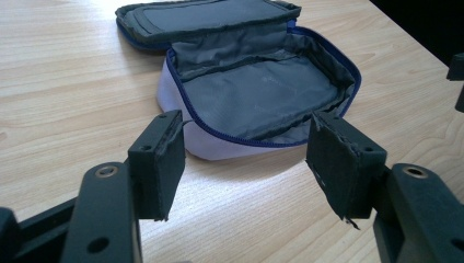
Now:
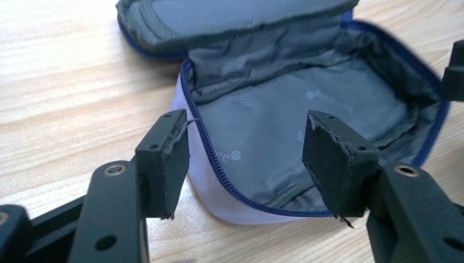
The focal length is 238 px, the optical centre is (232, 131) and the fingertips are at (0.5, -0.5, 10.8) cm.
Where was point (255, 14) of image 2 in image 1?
[221, 19]
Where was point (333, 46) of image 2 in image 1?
[283, 46]
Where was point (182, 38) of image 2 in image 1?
[167, 34]
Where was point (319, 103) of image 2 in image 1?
[271, 85]
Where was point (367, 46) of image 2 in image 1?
[308, 46]
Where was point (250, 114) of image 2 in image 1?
[219, 90]
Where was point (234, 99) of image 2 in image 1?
[207, 80]
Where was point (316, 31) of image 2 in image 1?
[269, 34]
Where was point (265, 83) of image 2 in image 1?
[230, 70]
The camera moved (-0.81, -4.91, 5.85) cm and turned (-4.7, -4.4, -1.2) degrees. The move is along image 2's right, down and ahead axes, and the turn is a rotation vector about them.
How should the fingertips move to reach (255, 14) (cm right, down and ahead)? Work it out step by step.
In image 1: (221, 19)
Lens distortion: small
Without the rotation = (221, 19) rotated by (4.7, 4.4, 1.2) degrees = (242, -6)
Parallax in y = -6 - 14 = -20 px
Pixels from centre = -6 - 131 = -137 px
Depth = (focal length × move down - pixels from centre × move ahead) / parallax = (238 × (-4.91) - (-137) × 5.85) / (-20) = (-1168.58 - (-801.45)) / (-20) = -367.13 / (-20) = 18.4 cm
Right of the camera = (x - centre x) × depth / focal length = (255 - 232) × 18.4 / 238 = 1.8 cm
Down from the camera = (y - centre y) × depth / focal length = (14 - 131) × 18.4 / 238 = -9.0 cm
From the fingertips = (right, down, depth) - fingertips = (1.8, -9.0, 18.4) - (0.5, -0.5, 10.8) = (1.3, -8.5, 7.6) cm
Between the fingers? no
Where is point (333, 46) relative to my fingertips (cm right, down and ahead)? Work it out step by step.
In image 1: (283, 46)
Lens distortion: small
Without the rotation = (283, 46) rotated by (4.7, 4.4, 1.2) degrees = (307, 23)
Parallax in x = 307 - 333 = -26 px
Pixels from centre = 307 - 232 = 75 px
Depth = (focal length × move right - pixels from centre × move ahead) / parallax = (238 × (-0.81) - 75 × 5.85) / (-26) = (-192.78 - 438.75) / (-26) = -631.53 / (-26) = 24.3 cm
Right of the camera = (x - centre x) × depth / focal length = (333 - 232) × 24.3 / 238 = 10.3 cm
Down from the camera = (y - centre y) × depth / focal length = (46 - 131) × 24.3 / 238 = -8.7 cm
From the fingertips = (right, down, depth) - fingertips = (10.3, -8.7, 24.3) - (0.5, -0.5, 10.8) = (9.8, -8.2, 13.5) cm
Between the fingers? no
